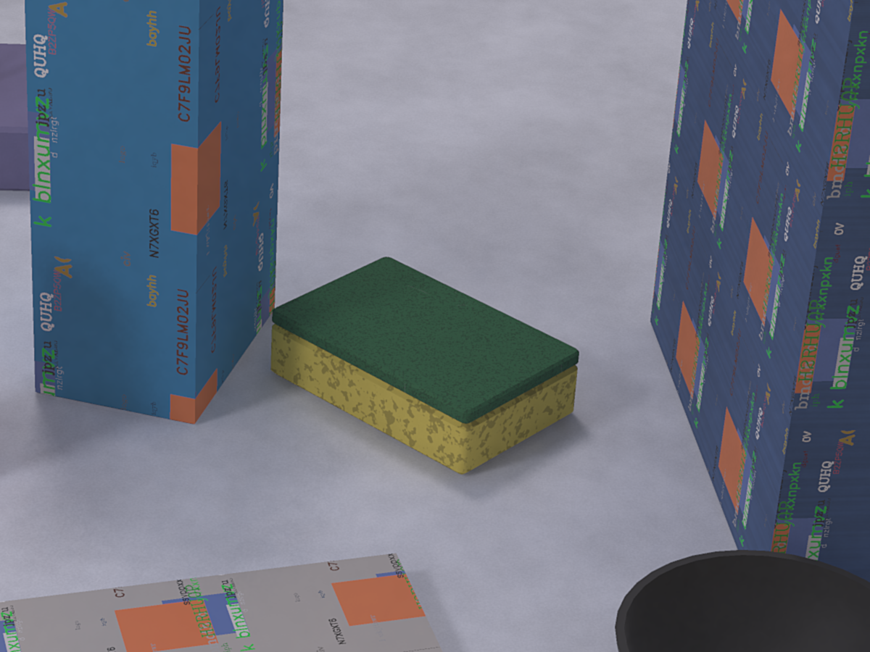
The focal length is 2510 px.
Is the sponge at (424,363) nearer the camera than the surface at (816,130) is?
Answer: no
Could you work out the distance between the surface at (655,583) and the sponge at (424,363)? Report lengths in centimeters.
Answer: approximately 15.7 cm
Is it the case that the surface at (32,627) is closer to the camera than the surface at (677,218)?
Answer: yes
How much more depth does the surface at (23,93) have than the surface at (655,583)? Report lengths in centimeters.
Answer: approximately 29.6 cm
